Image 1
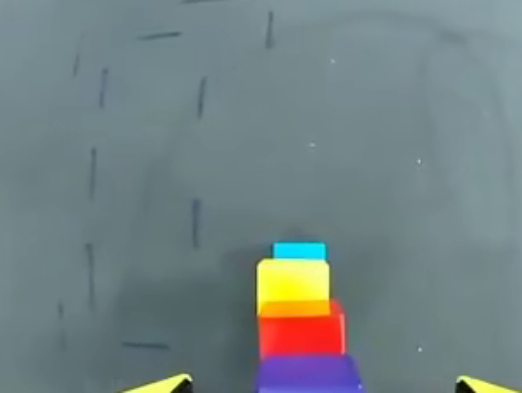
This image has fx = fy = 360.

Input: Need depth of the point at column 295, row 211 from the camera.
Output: 9.5 inches
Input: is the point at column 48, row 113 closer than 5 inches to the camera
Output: Nope
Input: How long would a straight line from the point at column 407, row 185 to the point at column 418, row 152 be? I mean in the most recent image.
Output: 1.0 inches
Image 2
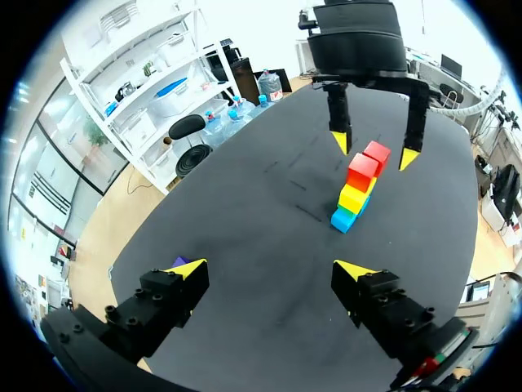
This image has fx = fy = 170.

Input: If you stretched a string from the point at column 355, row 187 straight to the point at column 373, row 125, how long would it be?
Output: 12.2 inches
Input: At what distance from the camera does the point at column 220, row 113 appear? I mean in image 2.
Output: 49.7 inches
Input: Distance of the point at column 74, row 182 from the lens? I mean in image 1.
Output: 10.1 inches
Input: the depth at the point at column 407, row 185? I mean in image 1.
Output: 9.4 inches
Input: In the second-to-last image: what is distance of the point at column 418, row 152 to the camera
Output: 9.5 inches
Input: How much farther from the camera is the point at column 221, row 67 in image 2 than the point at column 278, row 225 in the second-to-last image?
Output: 41.1 inches
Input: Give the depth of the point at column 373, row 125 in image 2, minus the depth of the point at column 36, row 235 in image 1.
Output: 4.5 inches
